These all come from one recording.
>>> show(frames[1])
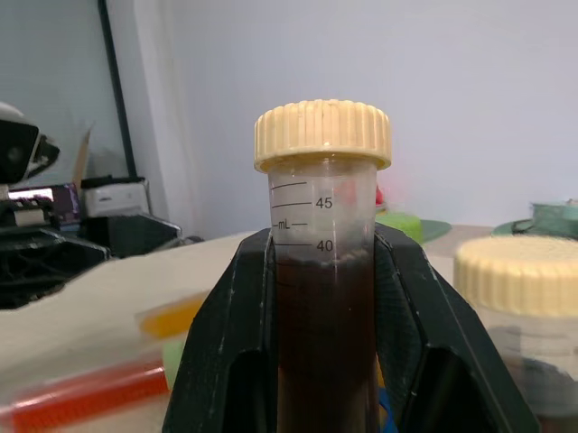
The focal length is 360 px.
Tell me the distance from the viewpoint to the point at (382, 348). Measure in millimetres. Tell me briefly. Its depth is about 78 millimeters.
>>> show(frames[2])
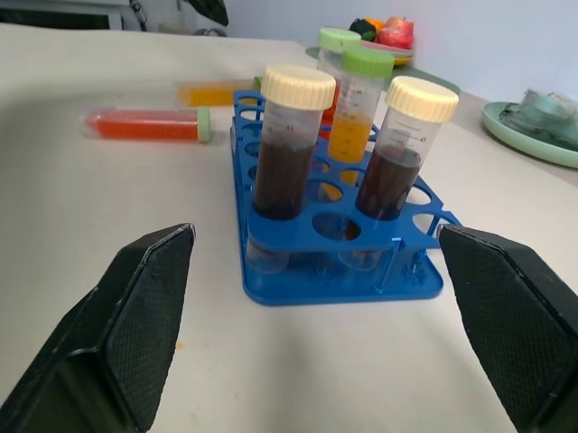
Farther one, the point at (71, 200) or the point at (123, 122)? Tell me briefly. The more distant is the point at (123, 122).
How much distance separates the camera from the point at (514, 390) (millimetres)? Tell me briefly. Estimated at 70 millimeters.
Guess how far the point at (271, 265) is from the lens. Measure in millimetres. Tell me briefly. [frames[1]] I'd say 75 millimeters.
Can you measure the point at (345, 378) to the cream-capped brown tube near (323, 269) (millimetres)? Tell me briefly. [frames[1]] I'd say 25 millimeters.
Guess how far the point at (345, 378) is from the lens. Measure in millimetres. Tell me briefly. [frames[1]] 79 millimeters.
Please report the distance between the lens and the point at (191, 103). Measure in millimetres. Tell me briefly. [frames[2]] 419 millimeters or so.
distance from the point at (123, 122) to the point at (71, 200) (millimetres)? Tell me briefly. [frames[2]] Around 99 millimeters, point to point.
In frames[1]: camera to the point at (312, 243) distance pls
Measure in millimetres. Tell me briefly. Estimated at 78 millimeters.
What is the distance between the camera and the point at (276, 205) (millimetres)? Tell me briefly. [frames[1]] 84 millimeters or so.
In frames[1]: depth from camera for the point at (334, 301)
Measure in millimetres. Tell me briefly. Approximately 77 millimeters.
